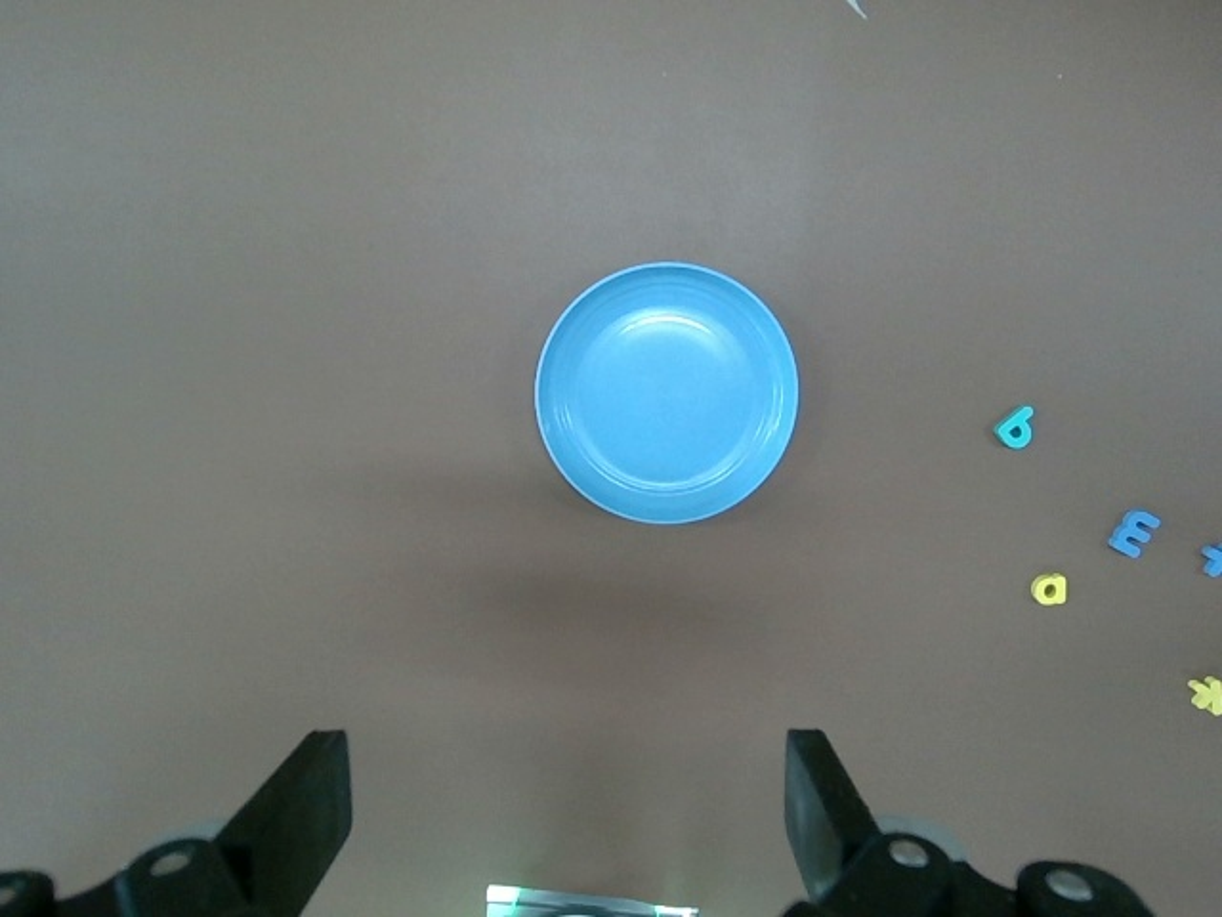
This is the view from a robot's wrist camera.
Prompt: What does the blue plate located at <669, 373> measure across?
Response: 7.7 inches

